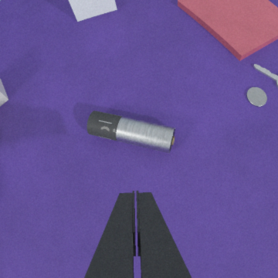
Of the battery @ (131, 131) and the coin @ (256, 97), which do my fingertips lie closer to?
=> The battery
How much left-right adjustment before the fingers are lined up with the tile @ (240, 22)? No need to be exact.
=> Right: 0.12 m
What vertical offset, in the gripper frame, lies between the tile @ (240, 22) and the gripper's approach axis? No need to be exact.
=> Up: 0.10 m
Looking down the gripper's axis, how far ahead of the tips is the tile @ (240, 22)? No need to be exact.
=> ~0.17 m
